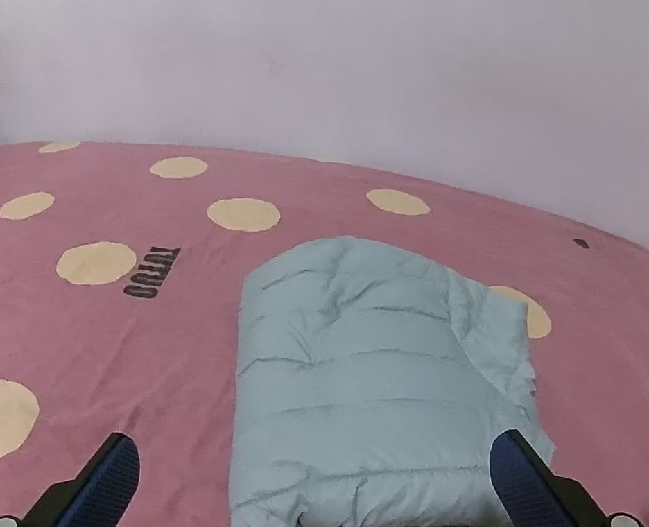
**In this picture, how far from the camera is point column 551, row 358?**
About 43.5 cm

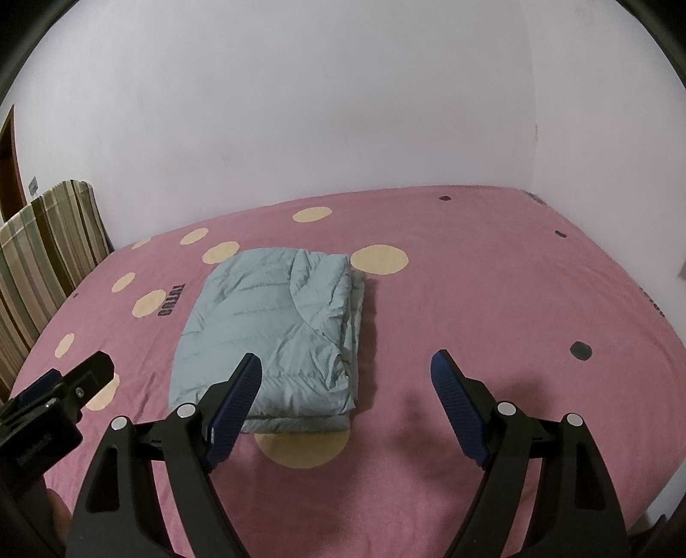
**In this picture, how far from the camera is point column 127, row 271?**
About 62.4 cm

